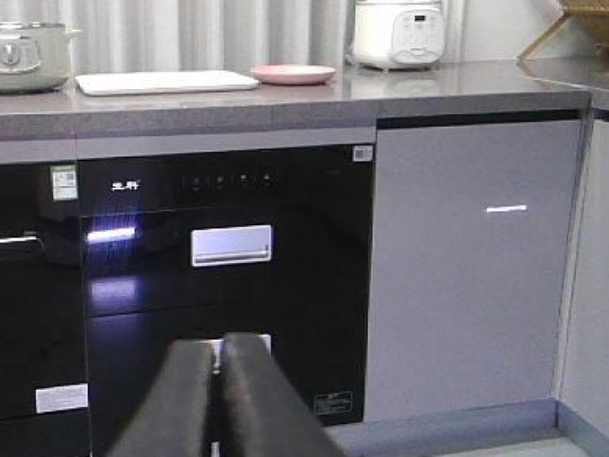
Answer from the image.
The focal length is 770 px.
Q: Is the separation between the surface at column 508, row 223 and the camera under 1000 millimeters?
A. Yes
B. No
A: B
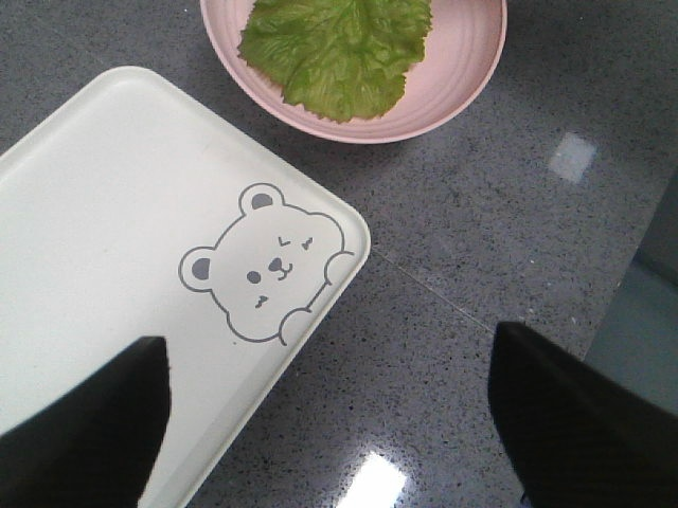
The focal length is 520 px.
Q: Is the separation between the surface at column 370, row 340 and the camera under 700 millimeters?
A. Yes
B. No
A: A
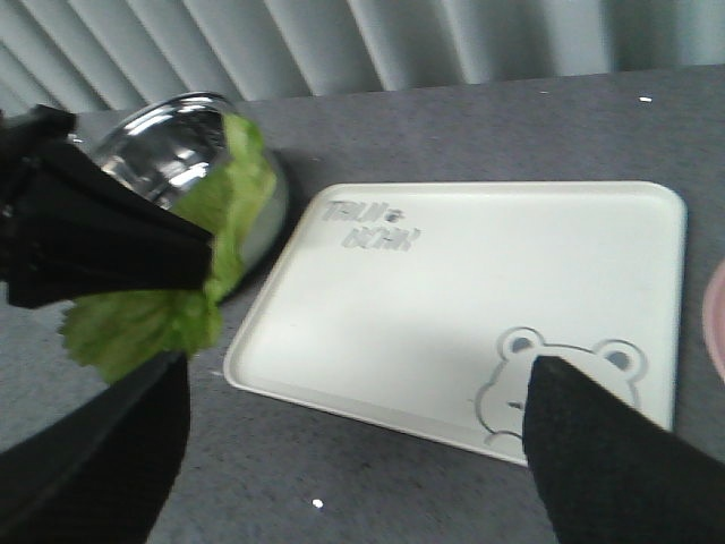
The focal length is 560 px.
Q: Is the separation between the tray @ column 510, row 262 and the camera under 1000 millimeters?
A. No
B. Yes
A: B
